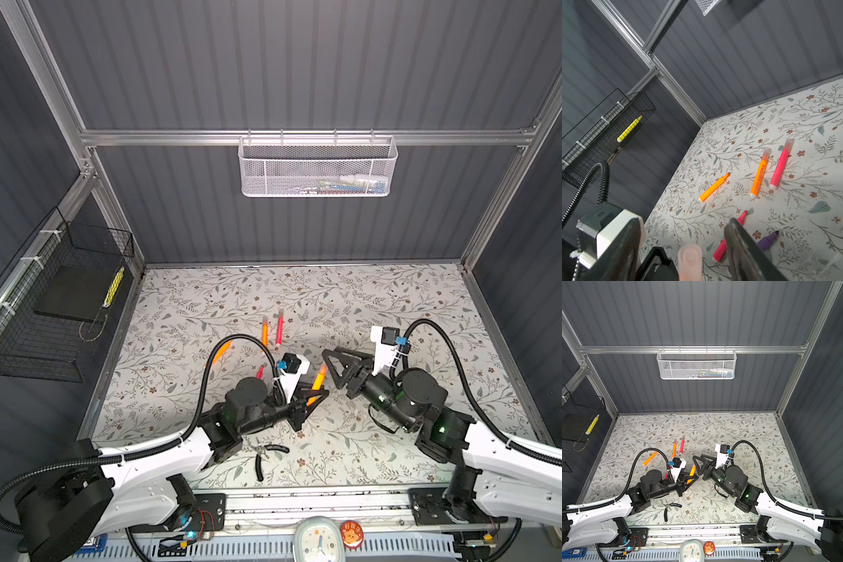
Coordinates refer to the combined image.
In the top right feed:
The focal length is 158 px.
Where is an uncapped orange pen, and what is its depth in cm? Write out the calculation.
Location: (714, 187)
Edge pixels: (700, 200), (730, 172)
Apparent size = √((730 − 700)² + (200 − 172)²) = 41 px
Actual size ≈ 12.0 cm
Distance from the camera = focal length × actual size / apparent size = 158 × 12.0 / 41 = 46.2 cm
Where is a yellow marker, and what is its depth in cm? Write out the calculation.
Location: (629, 128)
Edge pixels: (618, 141), (641, 115)
Apparent size = √((641 − 618)² + (141 − 115)²) = 35 px
Actual size ≈ 12.0 cm
Distance from the camera = focal length × actual size / apparent size = 158 × 12.0 / 35 = 54.2 cm
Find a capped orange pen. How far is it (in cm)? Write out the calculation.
Location: (759, 178)
Edge pixels: (752, 197), (768, 148)
Apparent size = √((768 − 752)² + (197 − 148)²) = 52 px
Actual size ≈ 13.2 cm
Distance from the camera = focal length × actual size / apparent size = 158 × 13.2 / 52 = 40.1 cm
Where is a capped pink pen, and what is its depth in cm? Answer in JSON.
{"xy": [779, 167], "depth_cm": 36.5}
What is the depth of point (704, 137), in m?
0.770
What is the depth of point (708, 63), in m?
0.665
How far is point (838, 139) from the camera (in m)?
0.326
